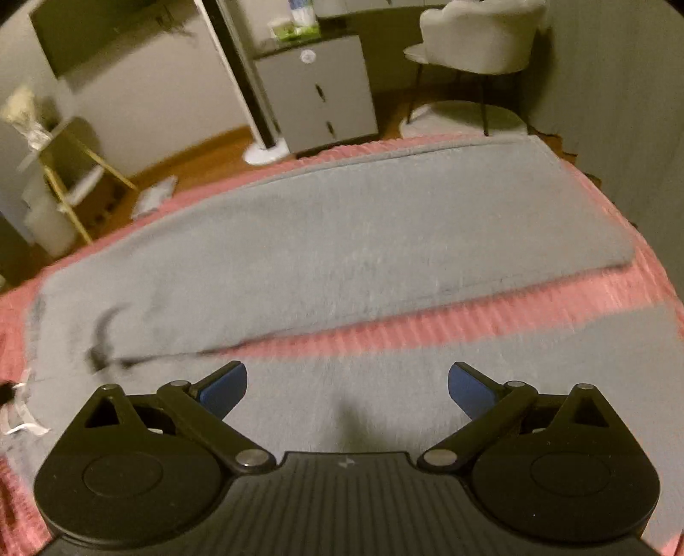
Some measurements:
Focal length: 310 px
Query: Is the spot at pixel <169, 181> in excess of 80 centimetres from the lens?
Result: Yes.
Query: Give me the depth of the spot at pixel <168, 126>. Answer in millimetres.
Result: Depth: 1478 millimetres.
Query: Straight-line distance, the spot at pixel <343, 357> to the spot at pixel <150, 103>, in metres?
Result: The distance is about 1.891 metres.
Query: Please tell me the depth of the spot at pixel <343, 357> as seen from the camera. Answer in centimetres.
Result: I'd say 26.6 centimetres.
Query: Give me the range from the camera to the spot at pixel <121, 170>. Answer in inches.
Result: Roughly 63.9 inches.
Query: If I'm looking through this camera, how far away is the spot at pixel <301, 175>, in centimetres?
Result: 40.2 centimetres from the camera.
